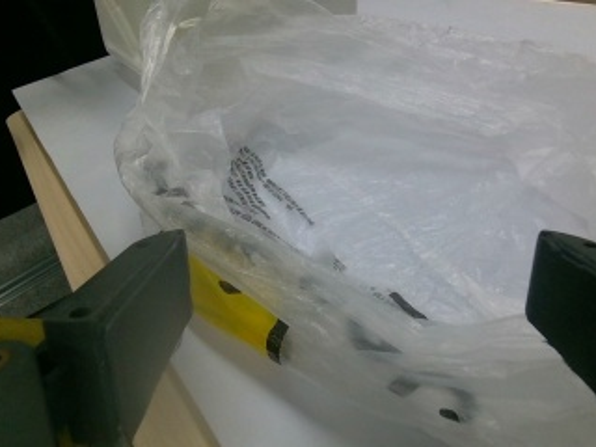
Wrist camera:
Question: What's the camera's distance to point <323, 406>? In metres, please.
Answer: 0.167 m

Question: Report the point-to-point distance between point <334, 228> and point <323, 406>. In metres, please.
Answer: 0.096 m

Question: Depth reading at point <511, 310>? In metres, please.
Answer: 0.171 m

